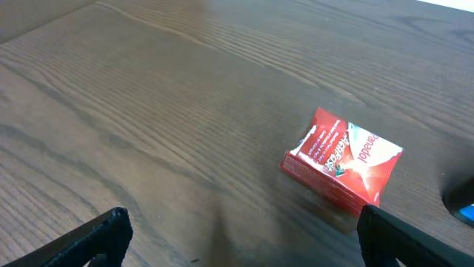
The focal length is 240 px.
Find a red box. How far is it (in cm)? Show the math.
Position in the image: (341, 160)
Edges: (299, 142), (384, 184)
Size in pixels = √((384 − 299)² + (184 − 142)²) = 95 px
Real size ≈ 7.5 cm
Distance from the camera = focal length × real size / size in pixels = 240 × 7.5 / 95 = 18.9 cm
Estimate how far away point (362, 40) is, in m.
0.376
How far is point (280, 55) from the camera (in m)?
0.349
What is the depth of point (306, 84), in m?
0.311
